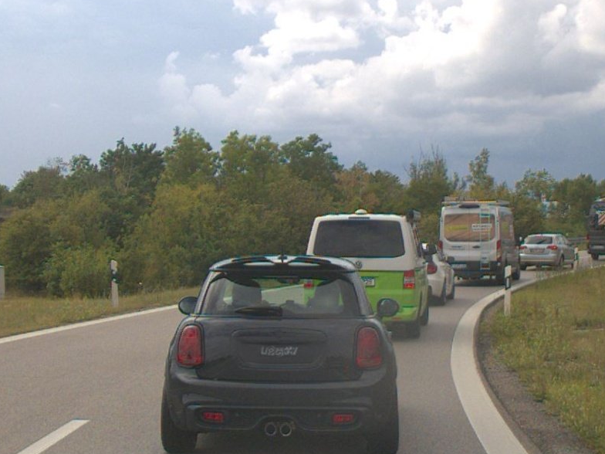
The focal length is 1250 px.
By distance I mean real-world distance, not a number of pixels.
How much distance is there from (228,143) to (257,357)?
59376 millimetres

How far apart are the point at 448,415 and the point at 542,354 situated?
522 cm

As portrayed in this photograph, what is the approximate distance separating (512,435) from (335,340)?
87.5 inches

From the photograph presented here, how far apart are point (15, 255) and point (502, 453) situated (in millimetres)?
47440

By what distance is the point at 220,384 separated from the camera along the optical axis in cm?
863

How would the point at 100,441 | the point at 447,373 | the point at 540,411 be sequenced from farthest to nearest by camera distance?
the point at 447,373 > the point at 540,411 > the point at 100,441

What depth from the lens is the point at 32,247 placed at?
5444cm

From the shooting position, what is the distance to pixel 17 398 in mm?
12349

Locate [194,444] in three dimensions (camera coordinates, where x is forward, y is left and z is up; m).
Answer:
(8.84, 0.77, -1.47)

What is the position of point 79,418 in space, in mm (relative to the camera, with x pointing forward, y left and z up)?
(10862, 1953, -1599)

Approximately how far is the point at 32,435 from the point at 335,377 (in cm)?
278

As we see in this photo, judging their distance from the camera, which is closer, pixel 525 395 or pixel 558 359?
pixel 525 395

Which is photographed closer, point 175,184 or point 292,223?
point 292,223

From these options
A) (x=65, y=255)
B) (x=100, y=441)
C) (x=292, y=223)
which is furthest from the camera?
(x=292, y=223)

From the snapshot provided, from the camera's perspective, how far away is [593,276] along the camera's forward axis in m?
44.6

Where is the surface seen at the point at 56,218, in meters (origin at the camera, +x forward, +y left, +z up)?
(55.70, 11.04, 0.37)

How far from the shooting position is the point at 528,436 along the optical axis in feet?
33.3

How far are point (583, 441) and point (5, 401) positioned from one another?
5.44 metres

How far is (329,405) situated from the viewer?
8.52 meters

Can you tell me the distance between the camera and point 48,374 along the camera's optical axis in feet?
47.6

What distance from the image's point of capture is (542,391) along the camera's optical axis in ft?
42.5

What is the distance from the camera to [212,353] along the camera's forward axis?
8638 millimetres
